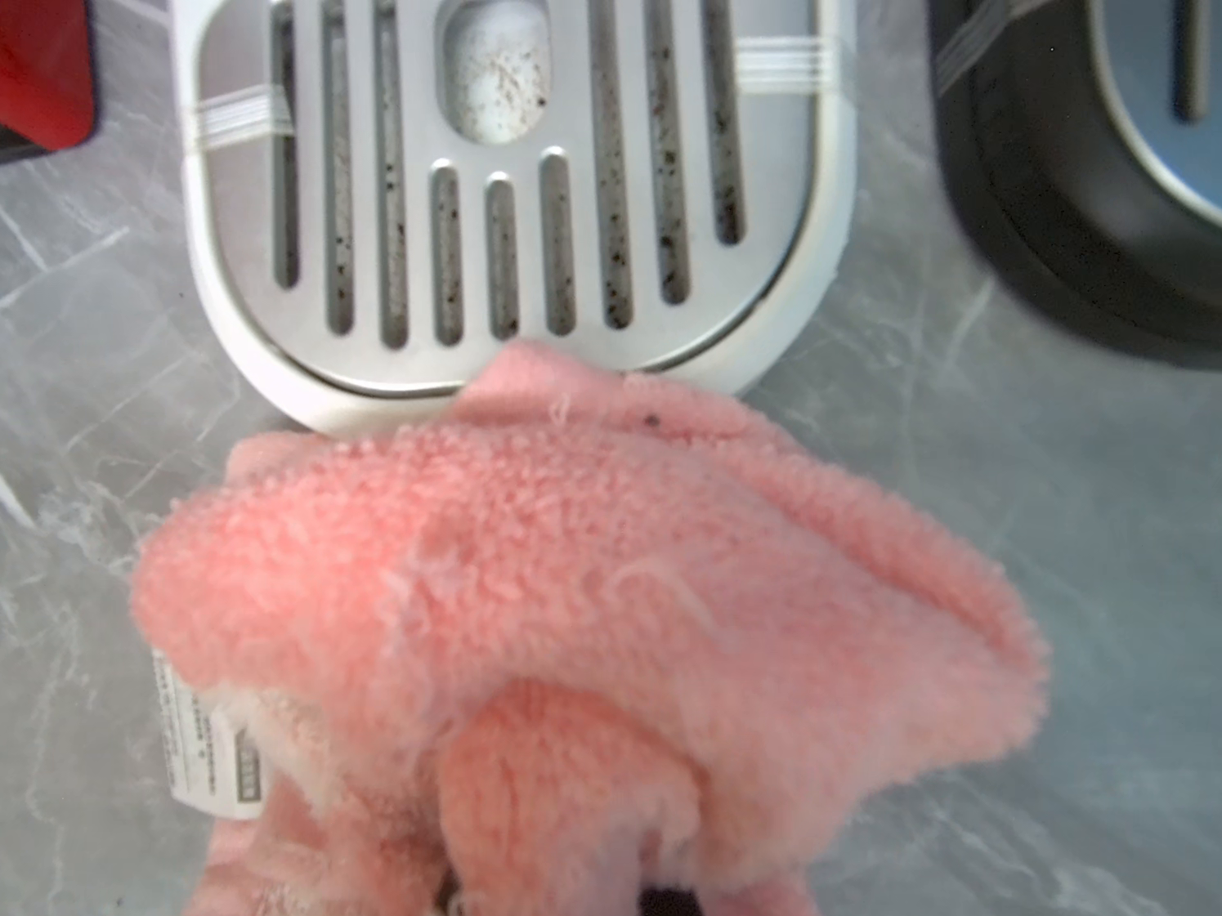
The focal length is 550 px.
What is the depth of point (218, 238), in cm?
10.0
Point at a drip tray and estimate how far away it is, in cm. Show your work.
Pixel: (300, 403)
Edges: (185, 216), (852, 216)
Apparent size = 852 − 185 = 667 px
True size ≈ 12.1 cm
Distance = focal length × true size ÷ apparent size = 550 × 12.1 ÷ 667 = 10.0 cm
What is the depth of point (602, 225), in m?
0.100
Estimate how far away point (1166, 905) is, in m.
0.101
